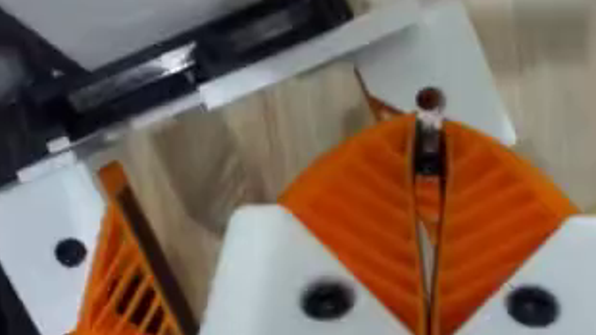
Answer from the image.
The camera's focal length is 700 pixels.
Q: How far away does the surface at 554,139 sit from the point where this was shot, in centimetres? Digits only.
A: 39.5
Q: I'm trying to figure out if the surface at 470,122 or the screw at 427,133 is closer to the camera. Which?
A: screw at 427,133
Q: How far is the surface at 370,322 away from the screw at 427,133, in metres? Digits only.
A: 0.066
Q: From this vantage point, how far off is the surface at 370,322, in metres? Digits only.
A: 0.135
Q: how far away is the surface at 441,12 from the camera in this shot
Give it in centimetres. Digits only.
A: 22.1
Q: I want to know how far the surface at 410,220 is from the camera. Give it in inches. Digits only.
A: 6.5
